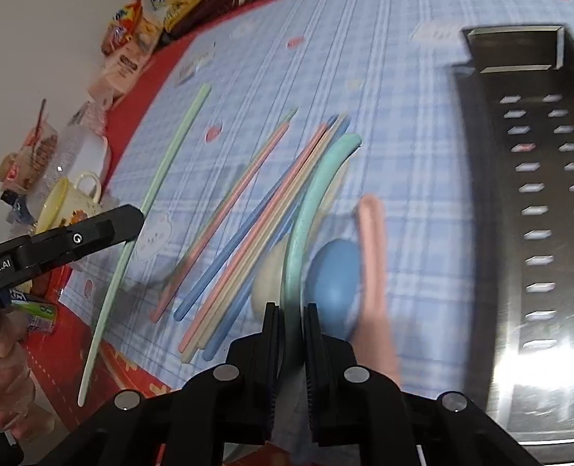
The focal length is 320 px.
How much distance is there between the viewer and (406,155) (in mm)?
216

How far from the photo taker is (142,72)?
698 millimetres

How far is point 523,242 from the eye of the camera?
0.148 metres

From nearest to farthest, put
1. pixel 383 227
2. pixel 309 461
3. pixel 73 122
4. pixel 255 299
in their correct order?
1. pixel 309 461
2. pixel 383 227
3. pixel 255 299
4. pixel 73 122

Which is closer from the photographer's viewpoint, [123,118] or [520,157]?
[520,157]

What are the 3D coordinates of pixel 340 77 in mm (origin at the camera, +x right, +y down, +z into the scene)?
(52, -153, 287)

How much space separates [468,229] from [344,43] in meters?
0.256

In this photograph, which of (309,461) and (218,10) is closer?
(309,461)

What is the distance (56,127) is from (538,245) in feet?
3.100

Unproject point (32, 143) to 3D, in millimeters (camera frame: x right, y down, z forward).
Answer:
(-443, -155, 412)

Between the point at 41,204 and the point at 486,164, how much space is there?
59.2 cm

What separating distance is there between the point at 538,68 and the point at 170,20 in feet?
2.878

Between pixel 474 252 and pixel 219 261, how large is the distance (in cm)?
19.2

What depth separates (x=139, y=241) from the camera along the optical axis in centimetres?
34.8

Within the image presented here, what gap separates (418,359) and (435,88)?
0.207m

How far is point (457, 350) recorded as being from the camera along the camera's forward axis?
14.9cm

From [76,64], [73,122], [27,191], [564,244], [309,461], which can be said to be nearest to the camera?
[564,244]

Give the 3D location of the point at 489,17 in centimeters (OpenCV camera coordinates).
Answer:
(20.6, -21.8, 22.1)

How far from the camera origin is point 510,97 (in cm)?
18.2

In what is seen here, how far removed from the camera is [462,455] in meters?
0.046

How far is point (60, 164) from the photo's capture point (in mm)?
418

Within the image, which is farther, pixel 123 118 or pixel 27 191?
pixel 123 118

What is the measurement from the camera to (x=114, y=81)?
2.141ft
